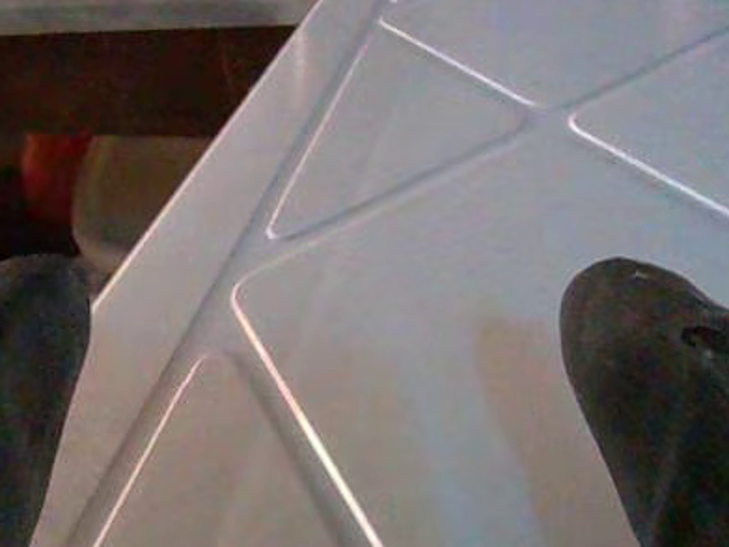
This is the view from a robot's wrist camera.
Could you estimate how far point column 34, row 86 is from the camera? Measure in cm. 39.7 centimeters
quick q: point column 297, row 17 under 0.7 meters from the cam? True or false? true
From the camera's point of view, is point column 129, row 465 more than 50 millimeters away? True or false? true
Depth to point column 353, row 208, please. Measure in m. 0.188 meters
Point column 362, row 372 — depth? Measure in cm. 14.4 centimeters
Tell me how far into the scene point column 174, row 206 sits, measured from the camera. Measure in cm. 19.3 centimeters
